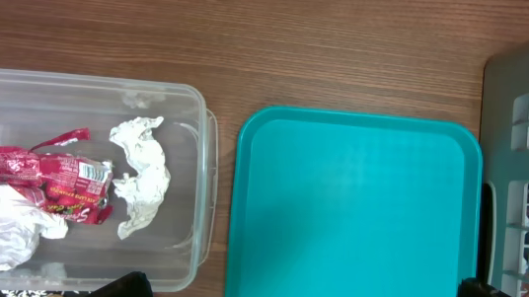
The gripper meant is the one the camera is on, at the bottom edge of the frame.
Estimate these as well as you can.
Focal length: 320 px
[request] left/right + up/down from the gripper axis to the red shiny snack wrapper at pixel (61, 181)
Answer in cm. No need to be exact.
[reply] Left by 27 cm; down by 8 cm.
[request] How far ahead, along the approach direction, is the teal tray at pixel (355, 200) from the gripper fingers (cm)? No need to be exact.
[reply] 28 cm.
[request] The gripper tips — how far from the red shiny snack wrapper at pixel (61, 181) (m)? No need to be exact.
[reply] 0.37 m.
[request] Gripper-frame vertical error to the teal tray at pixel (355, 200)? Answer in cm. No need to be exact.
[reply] Down by 13 cm.
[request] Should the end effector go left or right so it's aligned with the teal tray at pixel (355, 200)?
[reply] Right.
